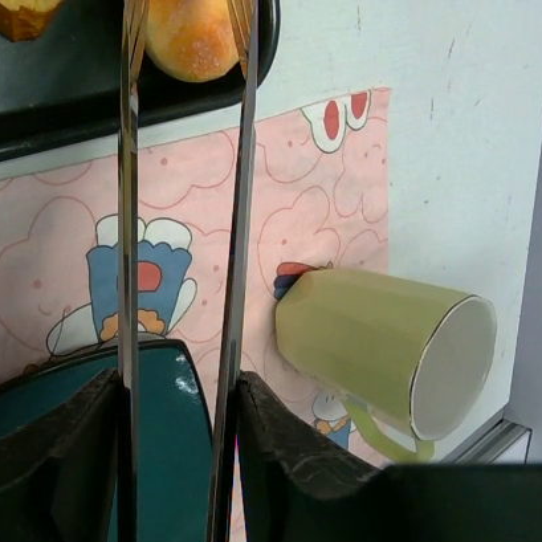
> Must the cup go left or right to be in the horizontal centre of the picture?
left
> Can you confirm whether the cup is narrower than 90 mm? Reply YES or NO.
NO.
